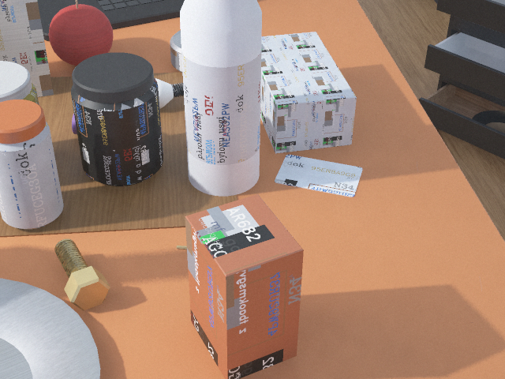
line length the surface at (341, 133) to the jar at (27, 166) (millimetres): 346
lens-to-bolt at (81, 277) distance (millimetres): 657
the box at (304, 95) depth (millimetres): 836
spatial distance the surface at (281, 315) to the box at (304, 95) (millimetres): 318
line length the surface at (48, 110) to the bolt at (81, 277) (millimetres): 329
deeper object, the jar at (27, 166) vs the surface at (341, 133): surface at (341, 133)
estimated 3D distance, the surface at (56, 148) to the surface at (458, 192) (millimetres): 442
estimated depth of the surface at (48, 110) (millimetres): 921
